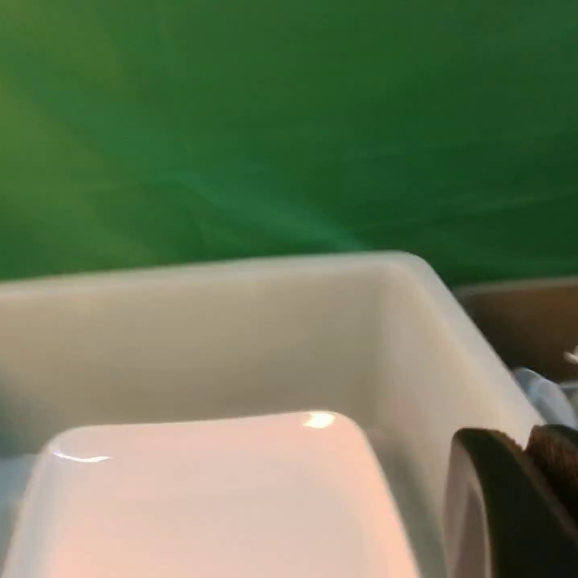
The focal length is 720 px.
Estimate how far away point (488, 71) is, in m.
0.54
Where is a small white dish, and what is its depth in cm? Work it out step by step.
Pixel: (245, 496)
Opposite edges: (26, 494), (390, 494)
Size in the image = 390 − 26 = 364 px
Physical size ≈ 24.2 cm
Distance from the camera = focal length × physical size ÷ size in the image = 720 × 24.2 ÷ 364 = 47.9 cm
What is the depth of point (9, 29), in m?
0.50
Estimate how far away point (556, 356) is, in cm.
63.1
